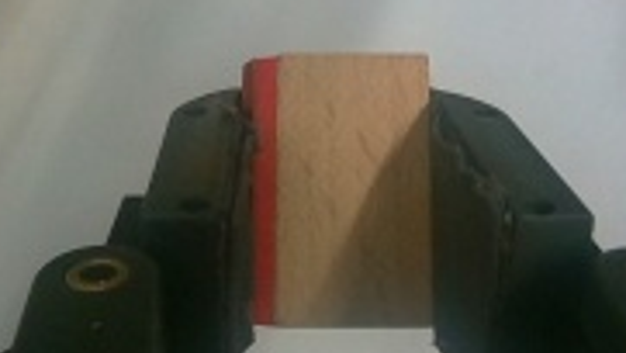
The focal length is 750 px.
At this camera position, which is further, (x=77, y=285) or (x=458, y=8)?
(x=458, y=8)

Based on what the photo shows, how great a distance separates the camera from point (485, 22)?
0.26m

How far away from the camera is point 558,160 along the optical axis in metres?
0.25

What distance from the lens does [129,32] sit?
25.4 centimetres

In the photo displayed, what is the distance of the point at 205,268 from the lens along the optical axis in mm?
73

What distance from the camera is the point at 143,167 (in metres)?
0.24

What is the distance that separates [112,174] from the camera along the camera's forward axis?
24.1cm

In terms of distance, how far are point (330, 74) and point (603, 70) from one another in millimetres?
199

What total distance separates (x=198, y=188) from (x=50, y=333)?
21mm

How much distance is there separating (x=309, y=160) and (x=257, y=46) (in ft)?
0.57

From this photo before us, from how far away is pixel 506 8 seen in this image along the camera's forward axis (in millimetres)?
266

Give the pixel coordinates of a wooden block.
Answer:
(354, 188)

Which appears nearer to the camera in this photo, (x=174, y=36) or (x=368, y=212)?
(x=368, y=212)

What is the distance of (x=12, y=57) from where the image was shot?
0.25m

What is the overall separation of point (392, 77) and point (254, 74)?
0.055 feet

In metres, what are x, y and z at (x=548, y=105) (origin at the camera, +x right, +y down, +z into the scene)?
(0.078, -0.024, 0.257)

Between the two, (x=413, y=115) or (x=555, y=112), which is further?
(x=555, y=112)

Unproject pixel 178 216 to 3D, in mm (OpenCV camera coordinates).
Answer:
(-13, 4, 71)
